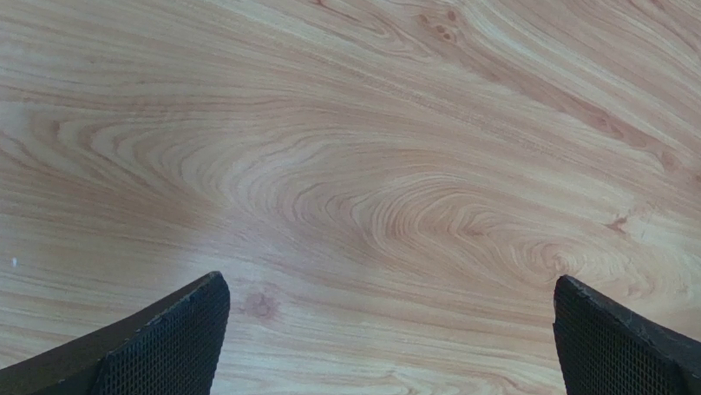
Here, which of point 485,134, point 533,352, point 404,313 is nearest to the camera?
point 404,313

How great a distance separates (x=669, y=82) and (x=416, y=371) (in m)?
0.290

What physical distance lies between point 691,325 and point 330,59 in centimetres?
38.0

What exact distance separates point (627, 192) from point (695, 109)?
107 millimetres

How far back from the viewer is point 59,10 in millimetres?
209

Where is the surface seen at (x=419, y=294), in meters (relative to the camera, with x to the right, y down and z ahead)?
(0.037, 0.052, 0.297)

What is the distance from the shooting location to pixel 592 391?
0.113 metres

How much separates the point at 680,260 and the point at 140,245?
40.0cm

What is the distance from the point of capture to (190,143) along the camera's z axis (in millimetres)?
235

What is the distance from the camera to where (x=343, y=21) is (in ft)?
0.874

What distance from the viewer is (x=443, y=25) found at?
295mm

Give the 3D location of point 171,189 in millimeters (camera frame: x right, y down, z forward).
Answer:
(-71, -3, 231)

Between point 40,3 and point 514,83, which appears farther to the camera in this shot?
point 514,83

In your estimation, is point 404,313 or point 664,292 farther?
point 664,292

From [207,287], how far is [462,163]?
0.201 m

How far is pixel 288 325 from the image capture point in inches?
10.24

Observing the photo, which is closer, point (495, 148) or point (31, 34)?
point (31, 34)

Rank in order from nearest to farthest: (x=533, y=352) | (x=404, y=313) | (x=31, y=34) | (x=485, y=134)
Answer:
(x=31, y=34) < (x=404, y=313) < (x=485, y=134) < (x=533, y=352)

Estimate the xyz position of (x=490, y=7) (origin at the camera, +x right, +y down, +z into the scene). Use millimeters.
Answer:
(79, -106, 311)

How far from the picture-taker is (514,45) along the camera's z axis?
0.322 metres

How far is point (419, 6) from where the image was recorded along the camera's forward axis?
287 mm

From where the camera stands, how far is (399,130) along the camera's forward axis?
28.5cm

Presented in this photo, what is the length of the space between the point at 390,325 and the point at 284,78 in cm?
13.3
